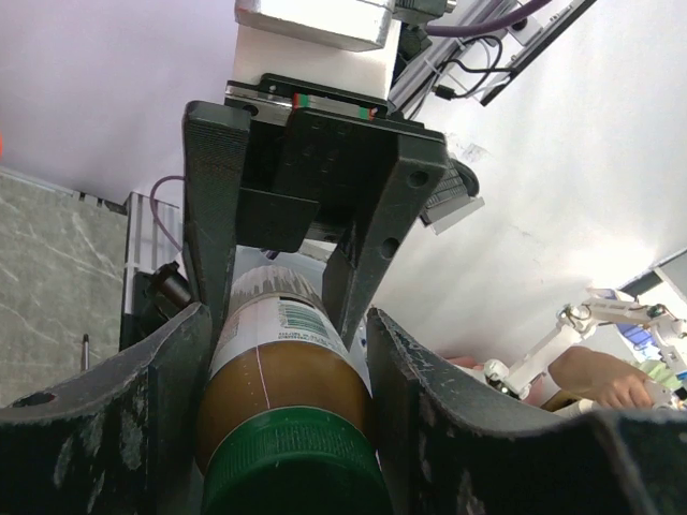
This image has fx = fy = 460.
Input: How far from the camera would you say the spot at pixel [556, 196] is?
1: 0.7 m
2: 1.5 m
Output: 2
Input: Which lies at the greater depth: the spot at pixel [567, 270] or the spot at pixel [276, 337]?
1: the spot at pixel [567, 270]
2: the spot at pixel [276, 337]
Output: 1
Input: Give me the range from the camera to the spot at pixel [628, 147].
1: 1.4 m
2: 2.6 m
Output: 1
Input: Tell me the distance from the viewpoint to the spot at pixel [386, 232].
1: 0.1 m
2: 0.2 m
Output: 2
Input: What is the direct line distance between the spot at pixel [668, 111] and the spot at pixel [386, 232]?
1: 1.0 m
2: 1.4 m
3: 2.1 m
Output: 2
